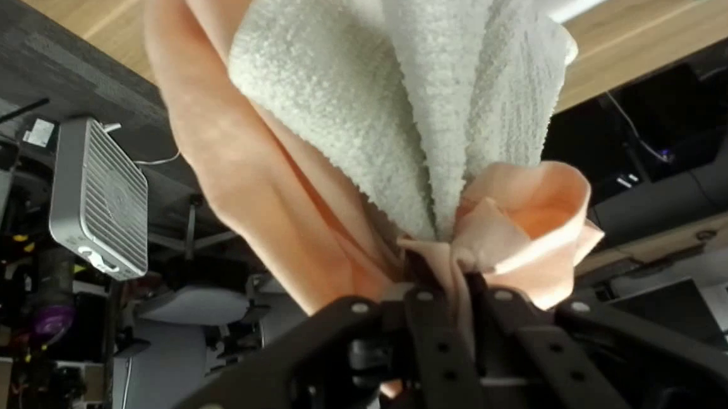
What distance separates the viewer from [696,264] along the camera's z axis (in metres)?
2.22

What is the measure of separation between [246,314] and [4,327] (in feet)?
3.63

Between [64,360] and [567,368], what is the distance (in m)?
2.69

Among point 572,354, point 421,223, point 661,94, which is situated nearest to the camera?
point 572,354

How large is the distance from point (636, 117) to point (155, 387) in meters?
2.68

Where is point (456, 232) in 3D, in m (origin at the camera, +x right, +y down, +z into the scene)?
(0.029, 0.009, 0.148)

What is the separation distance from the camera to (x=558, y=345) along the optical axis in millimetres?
98

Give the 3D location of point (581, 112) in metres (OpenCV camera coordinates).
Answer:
(1.047, -0.447, 2.273)

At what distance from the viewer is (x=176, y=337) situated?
248.0 cm

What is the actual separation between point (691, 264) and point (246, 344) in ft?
7.62

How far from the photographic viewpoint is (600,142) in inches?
85.79

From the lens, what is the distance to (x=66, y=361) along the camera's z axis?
7.268 ft

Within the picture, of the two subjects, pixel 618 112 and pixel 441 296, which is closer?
pixel 441 296

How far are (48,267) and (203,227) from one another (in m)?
0.78

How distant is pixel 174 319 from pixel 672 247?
242.2 centimetres

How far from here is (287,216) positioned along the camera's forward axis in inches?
5.82

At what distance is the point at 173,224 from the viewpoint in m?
2.61

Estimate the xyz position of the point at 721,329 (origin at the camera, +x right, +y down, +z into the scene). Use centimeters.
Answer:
(160.7, 56.2, 211.1)

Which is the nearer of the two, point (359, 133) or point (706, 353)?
point (706, 353)

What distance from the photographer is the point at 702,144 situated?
212.1cm

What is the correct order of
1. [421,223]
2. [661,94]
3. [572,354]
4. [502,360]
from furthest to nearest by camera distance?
[661,94], [421,223], [502,360], [572,354]

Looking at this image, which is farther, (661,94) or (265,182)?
(661,94)

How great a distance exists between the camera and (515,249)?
0.14 meters
